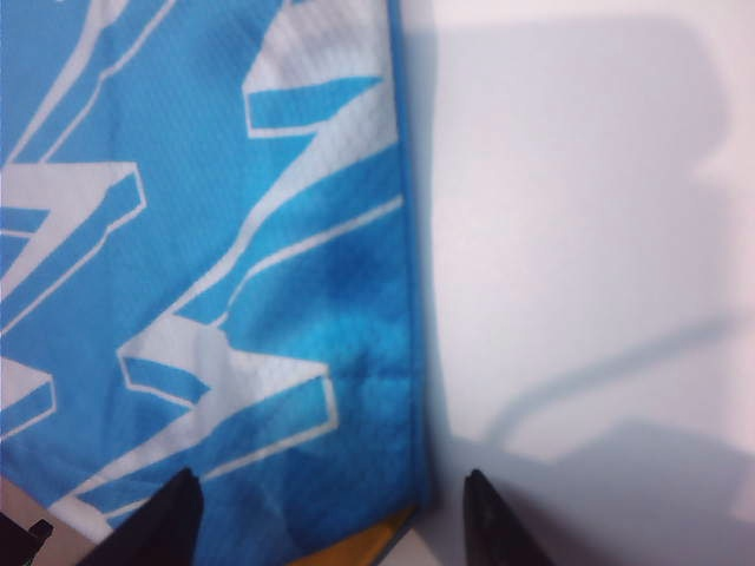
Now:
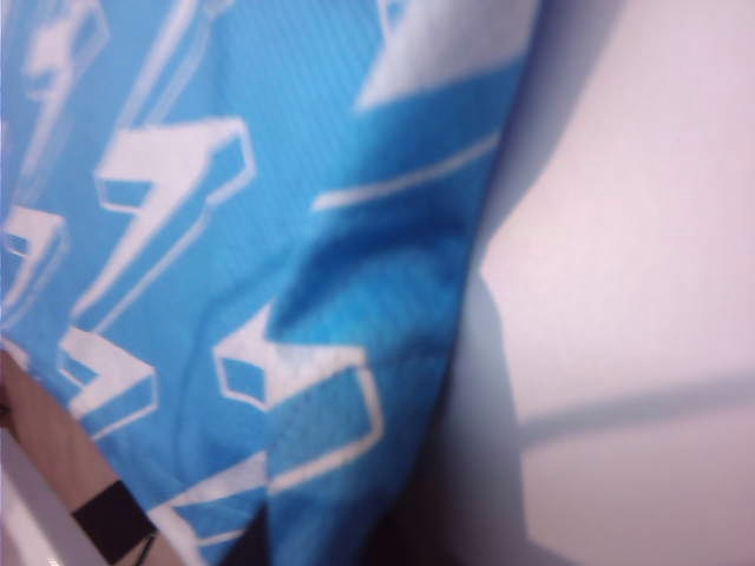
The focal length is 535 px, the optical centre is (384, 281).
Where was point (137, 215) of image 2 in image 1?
[33, 239]
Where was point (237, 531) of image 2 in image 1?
[145, 498]
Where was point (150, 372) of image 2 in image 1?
[48, 379]
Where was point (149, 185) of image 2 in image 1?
[45, 214]
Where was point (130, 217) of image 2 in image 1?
[26, 241]
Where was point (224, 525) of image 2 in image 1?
[131, 496]
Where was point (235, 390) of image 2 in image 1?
[137, 384]
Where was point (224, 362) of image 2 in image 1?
[127, 361]
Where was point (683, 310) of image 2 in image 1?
[435, 296]
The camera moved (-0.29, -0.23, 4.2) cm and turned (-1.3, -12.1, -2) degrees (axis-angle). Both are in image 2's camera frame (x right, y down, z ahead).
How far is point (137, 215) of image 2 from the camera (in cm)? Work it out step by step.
In image 1: (33, 239)
Lens distortion: small
With the camera's turn undone = (33, 239) rotated by (1.3, 12.1, 2) degrees = (178, 223)
Disparity in x = 178 - 137 = 41 px
Pixels from centre = 178 - 384 = -206 px
Depth = (focal length * move right - pixels from centre * move ahead) / disparity = (535 * (-0.29) - (-206) * 4.2) / 41 = (-155.15 - (-865.2)) / 41 = 710.05 / 41 = 17.3 cm
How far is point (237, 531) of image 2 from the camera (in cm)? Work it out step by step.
In image 1: (145, 498)
Lens distortion: small
With the camera's turn undone = (145, 498) rotated by (1.3, 12.1, 2) degrees = (265, 464)
Disparity in y = 464 - 531 = -67 px
Pixels from centre = 464 - 281 = 183 px
Depth = (focal length * move down - pixels from centre * move ahead) / disparity = (535 * (-0.23) - 183 * 4.2) / (-67) = (-123.05 - 768.6) / (-67) = -891.65 / (-67) = 13.3 cm
